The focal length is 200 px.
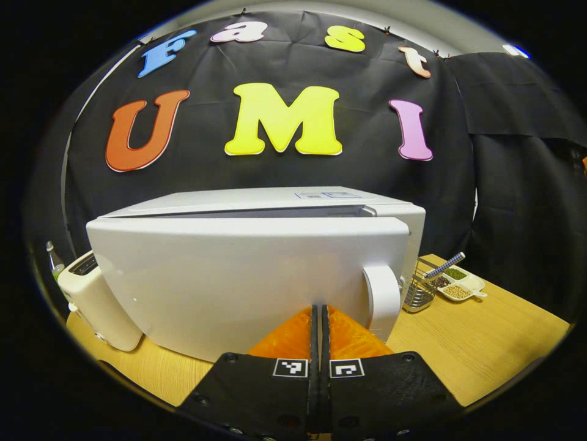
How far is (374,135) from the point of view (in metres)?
0.547

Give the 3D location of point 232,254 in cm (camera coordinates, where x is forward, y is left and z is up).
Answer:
(12.2, 4.0, -2.5)

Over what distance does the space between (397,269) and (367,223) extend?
49 millimetres

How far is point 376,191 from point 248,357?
60.7 centimetres

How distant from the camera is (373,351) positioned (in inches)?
2.78

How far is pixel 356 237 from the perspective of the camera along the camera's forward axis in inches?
4.87

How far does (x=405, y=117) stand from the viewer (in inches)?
21.21

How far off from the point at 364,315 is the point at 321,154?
1.683 ft

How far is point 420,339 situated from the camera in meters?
0.207

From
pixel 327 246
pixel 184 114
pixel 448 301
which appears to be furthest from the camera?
pixel 184 114

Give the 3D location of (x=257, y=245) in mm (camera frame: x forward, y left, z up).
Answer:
(122, 23, -18)

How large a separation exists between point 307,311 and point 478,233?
0.921 metres

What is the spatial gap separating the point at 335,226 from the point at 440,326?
318mm

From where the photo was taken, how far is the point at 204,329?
13.7 cm

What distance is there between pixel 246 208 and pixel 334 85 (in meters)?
0.632

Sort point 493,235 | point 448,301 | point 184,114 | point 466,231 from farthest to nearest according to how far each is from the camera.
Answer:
point 466,231
point 493,235
point 184,114
point 448,301

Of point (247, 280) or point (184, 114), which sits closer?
point (247, 280)

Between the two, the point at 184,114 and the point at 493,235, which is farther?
the point at 493,235

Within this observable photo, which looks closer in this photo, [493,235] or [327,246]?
[327,246]

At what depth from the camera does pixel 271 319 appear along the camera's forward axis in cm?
13.5

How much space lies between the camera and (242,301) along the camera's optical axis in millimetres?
131

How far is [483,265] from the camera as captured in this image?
21.26 inches

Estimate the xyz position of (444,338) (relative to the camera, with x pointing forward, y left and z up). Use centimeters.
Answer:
(19.0, -23.5, -22.3)
